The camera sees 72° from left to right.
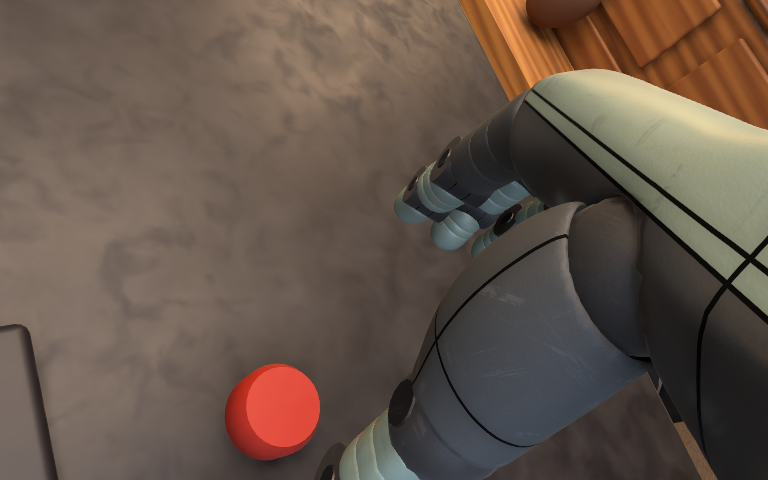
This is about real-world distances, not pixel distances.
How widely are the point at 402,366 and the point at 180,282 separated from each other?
0.521ft

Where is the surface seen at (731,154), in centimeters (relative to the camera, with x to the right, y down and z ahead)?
(5.0, -1.2, 7.7)

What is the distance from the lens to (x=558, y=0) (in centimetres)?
131.7

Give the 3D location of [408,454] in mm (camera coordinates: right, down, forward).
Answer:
(5, 47, 116)

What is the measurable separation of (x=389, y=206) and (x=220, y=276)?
0.512ft

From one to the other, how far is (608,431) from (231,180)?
0.37 metres

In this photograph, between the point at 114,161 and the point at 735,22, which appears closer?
the point at 114,161

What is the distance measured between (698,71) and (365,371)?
48.91 inches

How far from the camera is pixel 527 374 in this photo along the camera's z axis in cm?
9.4

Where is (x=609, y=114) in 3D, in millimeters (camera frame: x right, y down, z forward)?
(44, -25, 105)

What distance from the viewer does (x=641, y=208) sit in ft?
0.28

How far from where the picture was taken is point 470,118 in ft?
1.80

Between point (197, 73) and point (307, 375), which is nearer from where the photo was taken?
point (307, 375)

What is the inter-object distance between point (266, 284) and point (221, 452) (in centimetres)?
10.4

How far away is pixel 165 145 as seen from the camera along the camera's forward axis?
1.145 feet

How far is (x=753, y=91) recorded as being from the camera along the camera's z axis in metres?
1.15

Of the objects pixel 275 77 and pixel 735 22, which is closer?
pixel 275 77

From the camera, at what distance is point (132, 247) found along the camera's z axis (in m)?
0.31

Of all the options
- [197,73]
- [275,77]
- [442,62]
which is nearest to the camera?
[197,73]

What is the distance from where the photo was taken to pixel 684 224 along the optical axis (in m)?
0.07

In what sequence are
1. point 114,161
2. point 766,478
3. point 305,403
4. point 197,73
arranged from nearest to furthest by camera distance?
point 766,478 → point 305,403 → point 114,161 → point 197,73

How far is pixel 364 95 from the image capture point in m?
0.48

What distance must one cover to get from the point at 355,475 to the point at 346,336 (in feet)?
0.75
